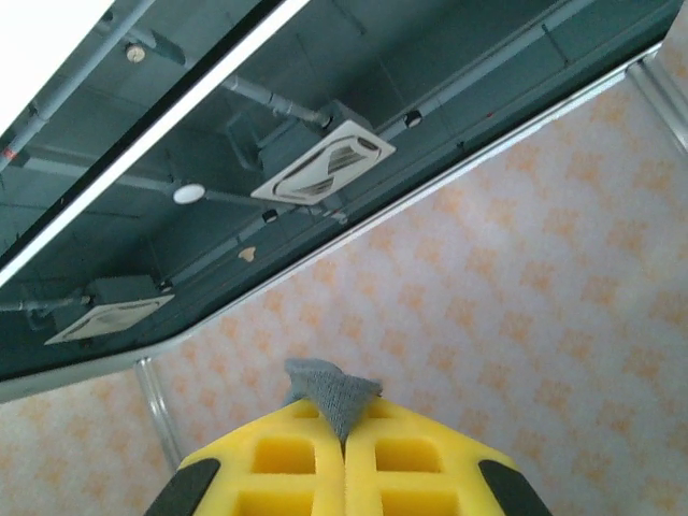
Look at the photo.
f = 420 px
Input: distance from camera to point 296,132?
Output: 2.92 m.
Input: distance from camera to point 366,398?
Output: 0.08 m.
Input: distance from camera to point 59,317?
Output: 3.85 m.
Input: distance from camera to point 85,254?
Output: 4.06 m.
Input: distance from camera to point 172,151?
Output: 3.10 m.
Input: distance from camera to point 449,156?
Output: 3.82 m.
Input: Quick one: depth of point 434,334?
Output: 0.77 m.
